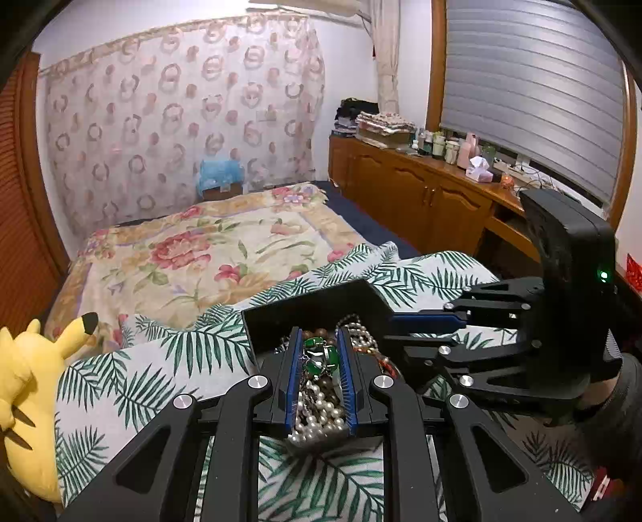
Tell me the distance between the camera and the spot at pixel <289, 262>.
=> 83.1 cm
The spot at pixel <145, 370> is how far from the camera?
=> 20.3 cm
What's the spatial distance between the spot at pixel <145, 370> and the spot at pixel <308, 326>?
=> 19.0 cm
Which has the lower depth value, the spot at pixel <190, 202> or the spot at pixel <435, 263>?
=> the spot at pixel <435, 263>
